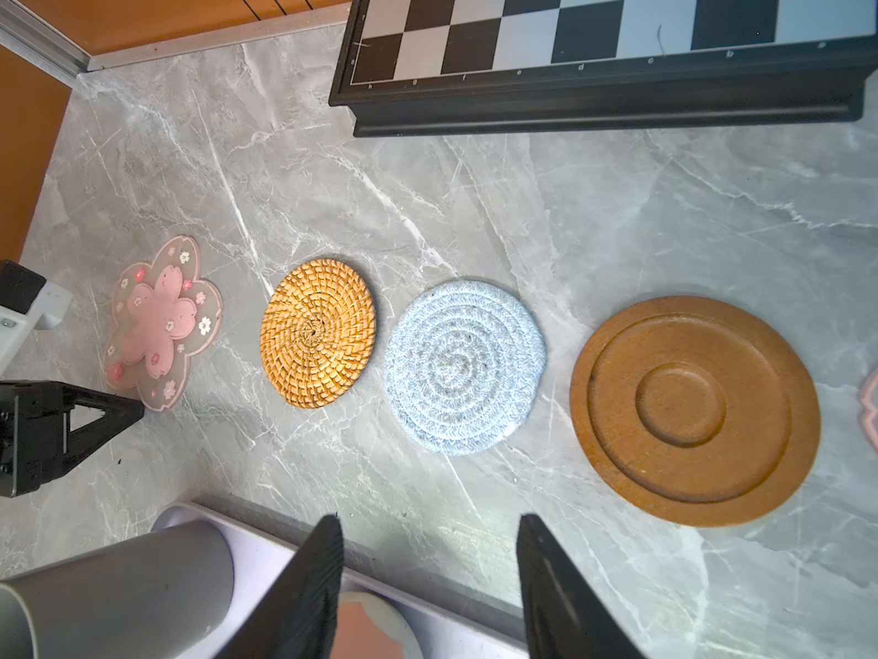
Determine the physical width of the grey-blue spiral coaster seen at column 465, row 351. A rough figure will do.
=> about 10 cm
Between the grey-blue spiral coaster seen at column 465, row 351 and the brown wooden coaster seen at column 693, row 396, what's closest to the camera?
=> the brown wooden coaster
